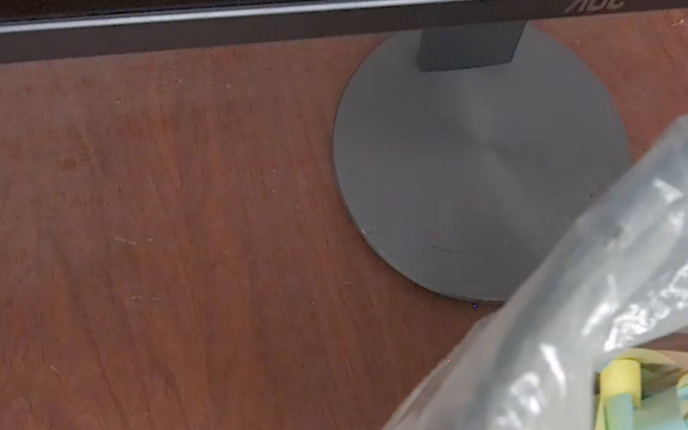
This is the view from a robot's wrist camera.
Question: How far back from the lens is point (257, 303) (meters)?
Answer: approximately 0.343 meters

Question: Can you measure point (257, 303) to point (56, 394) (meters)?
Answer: approximately 0.112 meters

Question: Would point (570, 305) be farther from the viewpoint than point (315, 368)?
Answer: no

